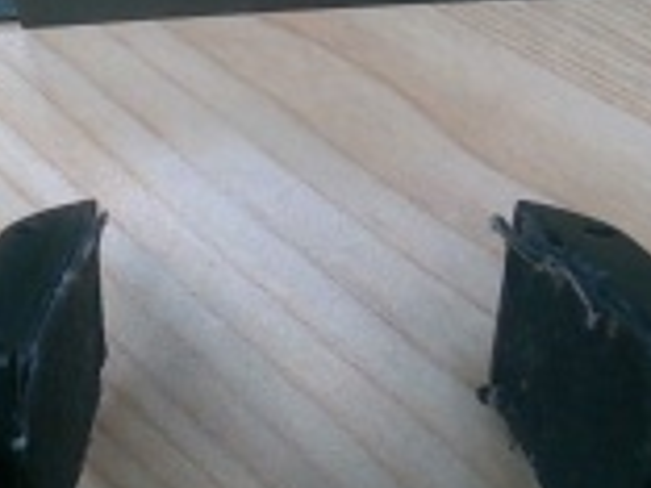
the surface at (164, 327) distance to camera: 0.114 m.
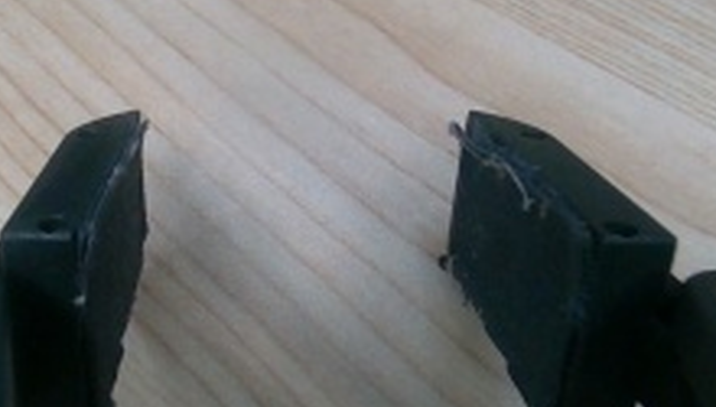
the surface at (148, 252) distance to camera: 0.110 m.
